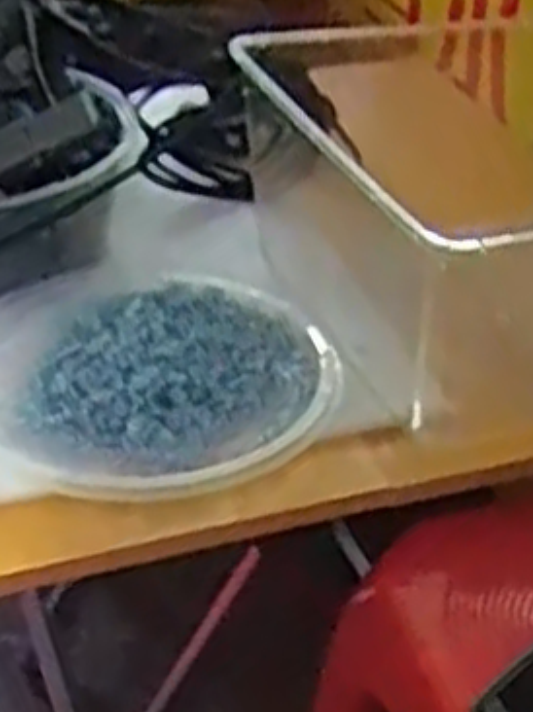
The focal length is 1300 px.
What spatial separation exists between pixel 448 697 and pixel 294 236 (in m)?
0.379

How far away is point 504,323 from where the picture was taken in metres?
0.905

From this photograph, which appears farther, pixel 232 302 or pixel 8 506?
pixel 232 302

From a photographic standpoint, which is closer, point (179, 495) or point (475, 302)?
point (179, 495)

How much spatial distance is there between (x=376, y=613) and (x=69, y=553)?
18.5 centimetres

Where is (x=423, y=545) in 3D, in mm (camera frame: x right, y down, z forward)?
(91, 111, 751)

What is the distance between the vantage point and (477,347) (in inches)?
35.14

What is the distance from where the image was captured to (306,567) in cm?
120.3

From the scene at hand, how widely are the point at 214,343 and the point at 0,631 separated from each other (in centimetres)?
58.3

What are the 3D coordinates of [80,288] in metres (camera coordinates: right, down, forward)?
(-0.124, -0.044, 0.885)

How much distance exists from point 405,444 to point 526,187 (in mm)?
507

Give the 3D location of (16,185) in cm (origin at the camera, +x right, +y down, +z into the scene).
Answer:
(-15.0, -10.1, 80.4)

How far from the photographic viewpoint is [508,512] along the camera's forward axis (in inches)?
29.97

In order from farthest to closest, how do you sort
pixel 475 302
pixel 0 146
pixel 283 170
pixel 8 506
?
pixel 283 170 > pixel 475 302 > pixel 0 146 > pixel 8 506

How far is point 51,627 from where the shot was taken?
4.164 ft

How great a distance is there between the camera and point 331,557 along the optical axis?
120.7 cm

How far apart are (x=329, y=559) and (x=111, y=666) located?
0.265 metres

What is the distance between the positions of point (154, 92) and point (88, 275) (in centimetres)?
15.9

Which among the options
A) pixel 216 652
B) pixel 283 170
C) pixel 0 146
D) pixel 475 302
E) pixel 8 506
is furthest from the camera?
pixel 216 652

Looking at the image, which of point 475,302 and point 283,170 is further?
point 283,170

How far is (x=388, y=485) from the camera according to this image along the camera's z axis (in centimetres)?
74.8

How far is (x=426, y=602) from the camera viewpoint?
0.718 m

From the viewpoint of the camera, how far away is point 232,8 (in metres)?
1.056
